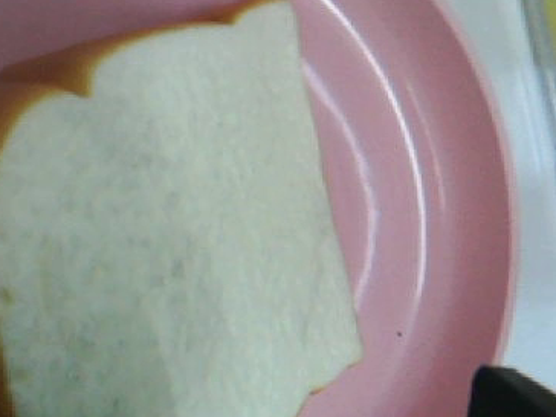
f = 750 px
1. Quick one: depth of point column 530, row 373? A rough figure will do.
approx. 291 millimetres
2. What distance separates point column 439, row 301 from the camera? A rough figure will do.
approx. 245 millimetres
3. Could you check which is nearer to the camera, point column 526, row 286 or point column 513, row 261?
point column 513, row 261
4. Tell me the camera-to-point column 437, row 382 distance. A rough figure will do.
approx. 243 millimetres
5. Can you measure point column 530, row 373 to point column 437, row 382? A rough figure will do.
approx. 65 millimetres
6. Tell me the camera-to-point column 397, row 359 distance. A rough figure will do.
approx. 247 millimetres
